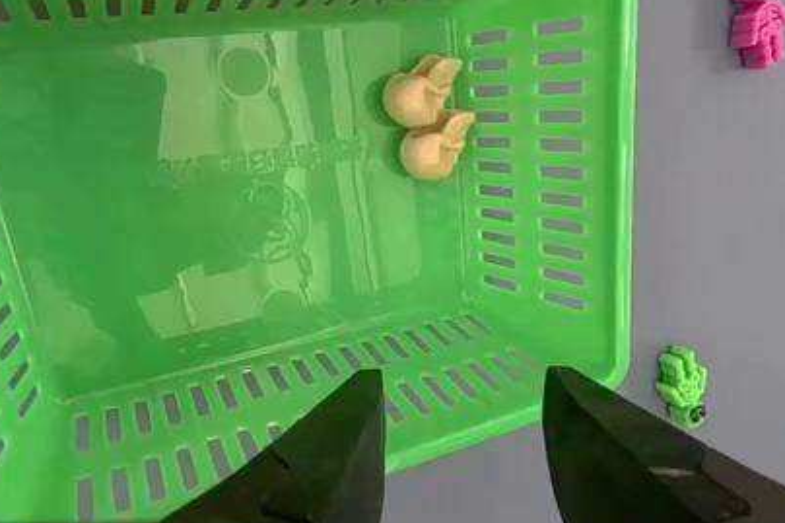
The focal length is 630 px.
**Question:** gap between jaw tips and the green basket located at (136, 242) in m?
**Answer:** The fingertips are 0.098 m from the green basket.

